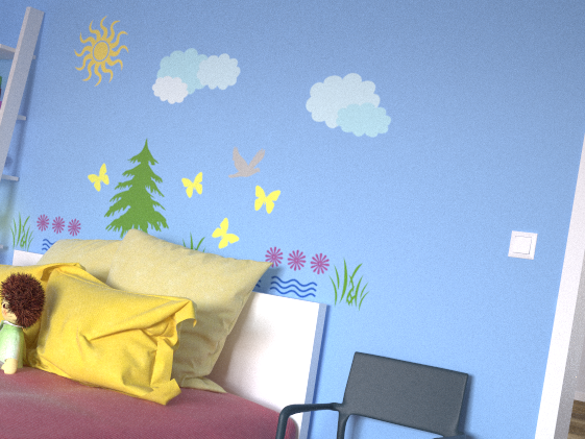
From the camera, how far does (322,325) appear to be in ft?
10.3

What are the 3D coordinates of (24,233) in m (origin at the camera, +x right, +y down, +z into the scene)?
(-1.18, 0.06, 4.04)

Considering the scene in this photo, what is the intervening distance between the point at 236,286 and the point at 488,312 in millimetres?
841

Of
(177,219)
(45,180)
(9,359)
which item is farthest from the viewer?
(45,180)

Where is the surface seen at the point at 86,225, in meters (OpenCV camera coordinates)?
(-0.86, 0.03, 3.84)

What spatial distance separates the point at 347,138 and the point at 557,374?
106cm

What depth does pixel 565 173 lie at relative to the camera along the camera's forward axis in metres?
2.81

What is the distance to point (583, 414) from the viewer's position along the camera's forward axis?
8.70m

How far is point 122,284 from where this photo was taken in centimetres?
318

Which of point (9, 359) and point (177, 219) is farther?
point (177, 219)

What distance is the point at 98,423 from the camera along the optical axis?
239cm

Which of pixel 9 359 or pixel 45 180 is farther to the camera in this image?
pixel 45 180

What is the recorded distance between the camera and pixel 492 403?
2836 mm

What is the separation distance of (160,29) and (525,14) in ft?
4.86

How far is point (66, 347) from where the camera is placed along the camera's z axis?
2804mm

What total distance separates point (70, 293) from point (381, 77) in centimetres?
126

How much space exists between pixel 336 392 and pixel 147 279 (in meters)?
0.75

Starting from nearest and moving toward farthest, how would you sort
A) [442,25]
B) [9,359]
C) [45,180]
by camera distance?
[9,359]
[442,25]
[45,180]

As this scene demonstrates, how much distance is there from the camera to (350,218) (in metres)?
3.18

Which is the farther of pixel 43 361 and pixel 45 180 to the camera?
pixel 45 180

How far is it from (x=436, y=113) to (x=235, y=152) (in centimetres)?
80

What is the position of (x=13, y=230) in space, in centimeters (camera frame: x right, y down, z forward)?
(-125, 5, 408)

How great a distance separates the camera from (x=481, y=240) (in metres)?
2.92
